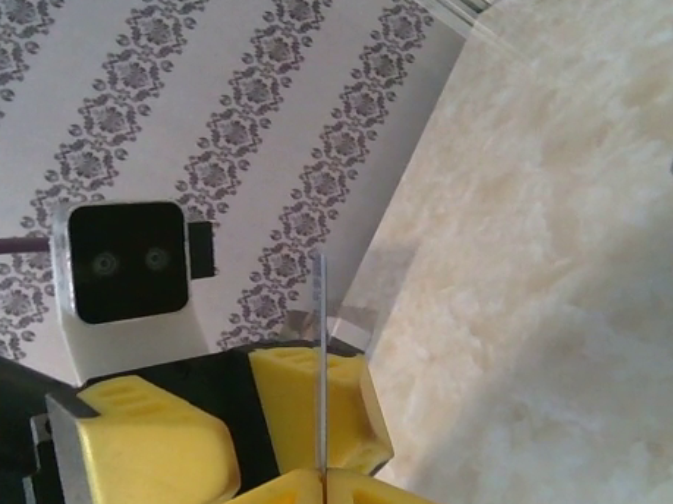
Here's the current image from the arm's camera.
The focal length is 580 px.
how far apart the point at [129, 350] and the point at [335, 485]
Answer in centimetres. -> 13.7 centimetres.
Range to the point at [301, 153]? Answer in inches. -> 29.5 inches.
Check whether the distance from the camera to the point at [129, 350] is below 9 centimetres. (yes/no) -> No.
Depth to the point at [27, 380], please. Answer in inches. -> 9.7 inches.
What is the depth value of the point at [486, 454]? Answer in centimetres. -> 36.5 centimetres.
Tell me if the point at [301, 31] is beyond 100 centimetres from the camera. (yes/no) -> No.
